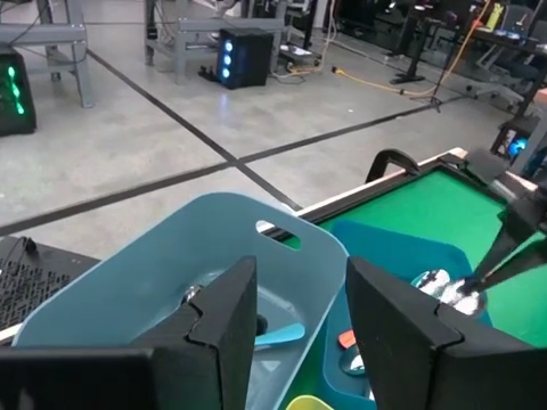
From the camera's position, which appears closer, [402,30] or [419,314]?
[419,314]

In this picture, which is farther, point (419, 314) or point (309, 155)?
point (309, 155)

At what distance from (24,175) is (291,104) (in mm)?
2051

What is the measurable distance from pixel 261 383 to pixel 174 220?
0.188 meters

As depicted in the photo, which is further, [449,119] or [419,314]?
[449,119]

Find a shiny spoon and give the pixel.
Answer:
(464, 302)

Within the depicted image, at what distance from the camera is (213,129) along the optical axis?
2544mm

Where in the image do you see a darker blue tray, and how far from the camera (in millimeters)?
(400,256), 534 millimeters

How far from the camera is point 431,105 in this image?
3726 millimetres

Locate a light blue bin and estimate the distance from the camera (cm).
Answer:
(207, 246), 43.1 cm

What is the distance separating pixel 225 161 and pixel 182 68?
1274 mm

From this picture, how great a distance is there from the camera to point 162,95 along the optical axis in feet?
9.402

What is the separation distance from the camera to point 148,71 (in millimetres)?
3242

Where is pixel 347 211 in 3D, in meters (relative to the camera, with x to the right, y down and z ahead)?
(0.129, 0.011, 0.652)

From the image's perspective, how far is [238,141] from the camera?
97.01 inches

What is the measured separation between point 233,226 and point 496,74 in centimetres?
464.6

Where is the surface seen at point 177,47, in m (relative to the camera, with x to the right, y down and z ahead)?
(-0.771, -1.262, 2.940)

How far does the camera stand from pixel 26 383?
3.6cm

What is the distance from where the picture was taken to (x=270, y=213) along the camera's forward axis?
41.0cm

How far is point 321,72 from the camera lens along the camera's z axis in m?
4.035
